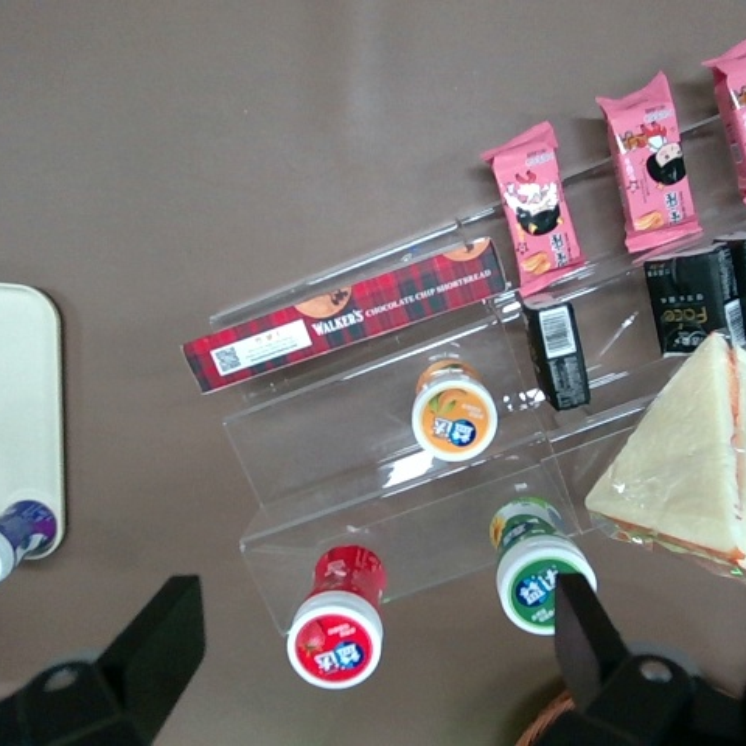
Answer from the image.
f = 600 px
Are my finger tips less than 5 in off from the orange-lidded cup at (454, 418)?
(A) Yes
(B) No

B

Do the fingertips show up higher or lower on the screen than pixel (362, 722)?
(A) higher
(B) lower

A

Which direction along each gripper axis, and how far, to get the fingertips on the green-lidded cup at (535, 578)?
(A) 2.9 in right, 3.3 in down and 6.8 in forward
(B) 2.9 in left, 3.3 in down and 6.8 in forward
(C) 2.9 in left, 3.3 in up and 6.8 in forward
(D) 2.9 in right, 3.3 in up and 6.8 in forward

A

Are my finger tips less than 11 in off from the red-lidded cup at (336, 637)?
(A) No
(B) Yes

B

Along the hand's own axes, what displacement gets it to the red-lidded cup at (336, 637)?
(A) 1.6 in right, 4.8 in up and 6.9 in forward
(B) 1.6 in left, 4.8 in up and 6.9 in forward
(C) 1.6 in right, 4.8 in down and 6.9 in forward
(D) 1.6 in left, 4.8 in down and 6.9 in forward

D

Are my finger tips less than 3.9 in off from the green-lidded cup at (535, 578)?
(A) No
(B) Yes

A

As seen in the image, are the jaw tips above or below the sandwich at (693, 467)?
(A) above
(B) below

B

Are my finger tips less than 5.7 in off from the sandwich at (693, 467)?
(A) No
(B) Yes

A

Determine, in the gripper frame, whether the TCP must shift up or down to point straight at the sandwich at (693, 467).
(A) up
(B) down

B

